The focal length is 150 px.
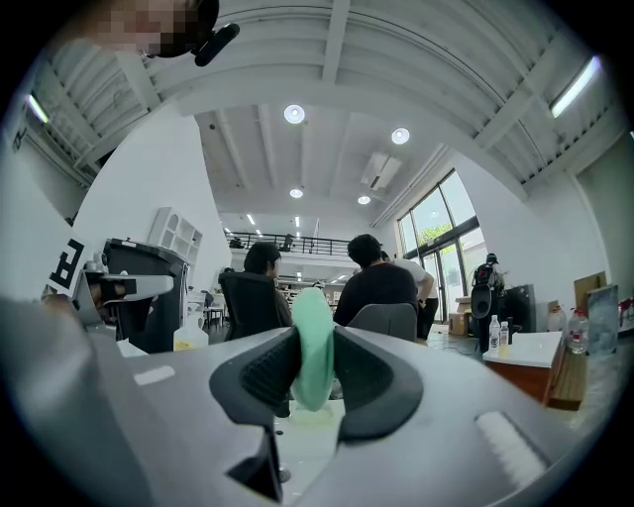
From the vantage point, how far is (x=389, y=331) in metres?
0.665

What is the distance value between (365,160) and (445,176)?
106.99 inches

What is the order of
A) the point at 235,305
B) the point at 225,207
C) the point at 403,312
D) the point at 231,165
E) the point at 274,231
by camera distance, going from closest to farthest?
the point at 403,312 < the point at 235,305 < the point at 231,165 < the point at 225,207 < the point at 274,231

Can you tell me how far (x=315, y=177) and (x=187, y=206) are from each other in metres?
4.644

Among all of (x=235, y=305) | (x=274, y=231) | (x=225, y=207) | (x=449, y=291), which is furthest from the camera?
(x=274, y=231)

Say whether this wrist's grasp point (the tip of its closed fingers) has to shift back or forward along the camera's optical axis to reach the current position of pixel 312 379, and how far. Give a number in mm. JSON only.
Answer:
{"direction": "back", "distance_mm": 22}

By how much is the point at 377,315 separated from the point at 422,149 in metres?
5.405

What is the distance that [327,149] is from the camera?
439.8 centimetres

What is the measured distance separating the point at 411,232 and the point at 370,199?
2241mm

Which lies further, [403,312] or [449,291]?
[449,291]

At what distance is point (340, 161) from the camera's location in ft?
15.538

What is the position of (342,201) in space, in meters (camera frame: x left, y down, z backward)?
(-1.120, -2.355, -6.550)

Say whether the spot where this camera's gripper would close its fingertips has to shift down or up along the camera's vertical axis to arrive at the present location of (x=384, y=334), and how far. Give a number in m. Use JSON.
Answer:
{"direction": "down", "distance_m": 0.359}

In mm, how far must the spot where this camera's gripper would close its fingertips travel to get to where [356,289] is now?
765

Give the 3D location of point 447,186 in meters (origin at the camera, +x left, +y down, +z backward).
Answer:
(-4.057, -2.081, -3.565)

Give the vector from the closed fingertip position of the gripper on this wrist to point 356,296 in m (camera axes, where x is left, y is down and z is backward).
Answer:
(-0.222, 0.192, -0.696)

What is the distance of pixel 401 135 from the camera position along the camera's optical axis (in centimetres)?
305.2

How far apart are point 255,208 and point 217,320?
15.989 ft

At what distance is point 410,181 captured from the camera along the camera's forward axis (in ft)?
14.143

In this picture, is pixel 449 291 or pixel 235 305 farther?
pixel 449 291

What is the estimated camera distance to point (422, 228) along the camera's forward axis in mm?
4818

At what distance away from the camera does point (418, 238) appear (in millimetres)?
5003

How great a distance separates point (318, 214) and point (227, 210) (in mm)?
4235

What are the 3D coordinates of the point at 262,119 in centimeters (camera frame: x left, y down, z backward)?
(172.3, -414.2, -352.9)

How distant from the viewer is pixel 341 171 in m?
5.149

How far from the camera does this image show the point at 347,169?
5.043 m

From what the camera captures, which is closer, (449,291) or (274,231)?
(449,291)
